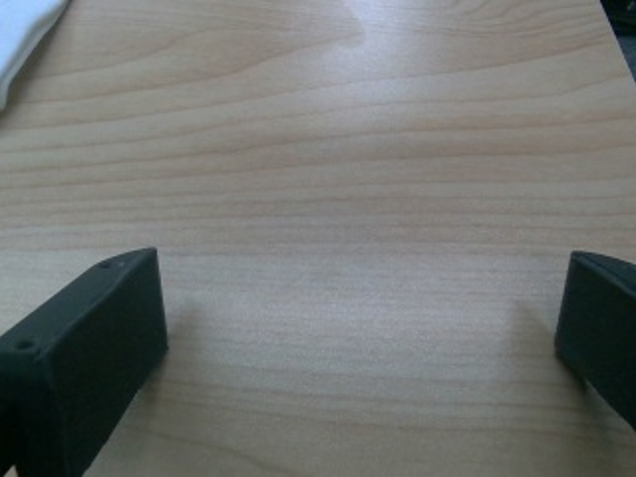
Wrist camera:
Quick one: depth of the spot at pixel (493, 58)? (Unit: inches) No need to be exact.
5
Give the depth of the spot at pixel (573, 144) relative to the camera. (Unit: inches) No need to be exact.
5
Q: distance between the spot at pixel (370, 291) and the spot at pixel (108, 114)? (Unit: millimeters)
93
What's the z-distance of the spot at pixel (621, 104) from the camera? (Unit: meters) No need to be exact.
0.13
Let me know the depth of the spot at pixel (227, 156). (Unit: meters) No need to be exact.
0.12
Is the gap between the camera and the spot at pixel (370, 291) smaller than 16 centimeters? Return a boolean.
True
